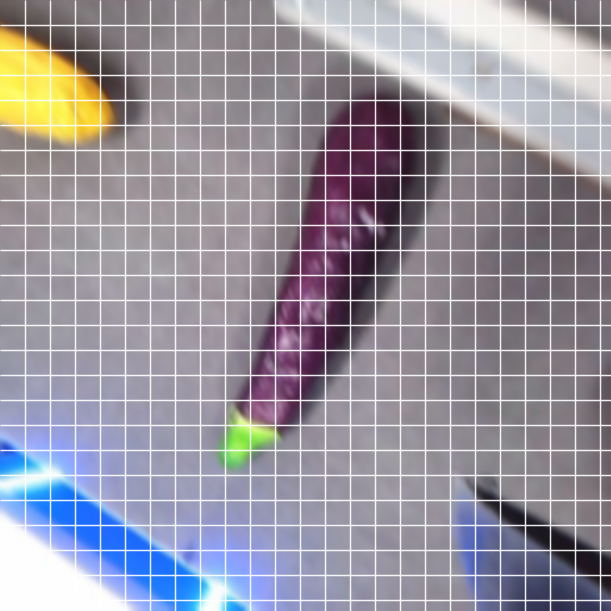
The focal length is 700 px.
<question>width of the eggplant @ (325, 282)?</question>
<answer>1.3 inches</answer>
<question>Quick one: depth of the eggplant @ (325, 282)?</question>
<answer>11.1 inches</answer>
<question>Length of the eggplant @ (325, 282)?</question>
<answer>6.0 inches</answer>
